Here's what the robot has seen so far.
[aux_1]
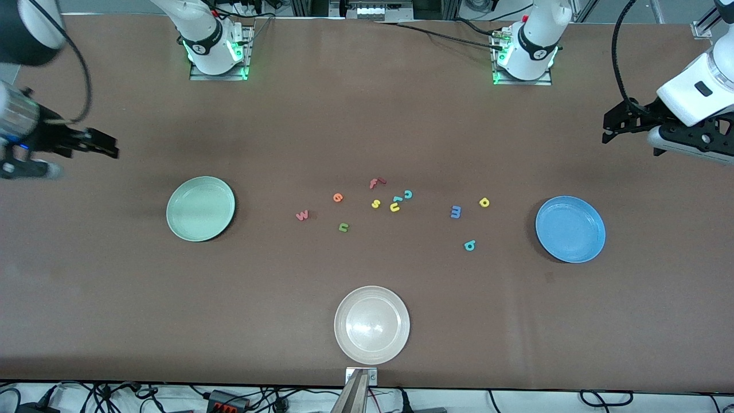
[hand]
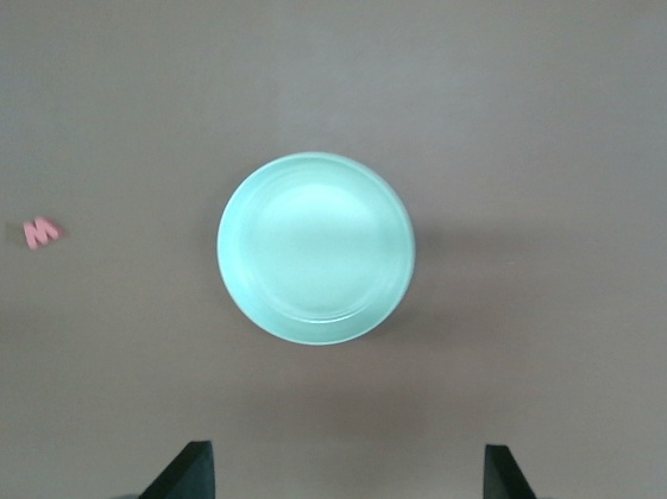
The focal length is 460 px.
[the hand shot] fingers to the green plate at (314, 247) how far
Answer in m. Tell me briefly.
About 0.344 m from the green plate at (314, 247).
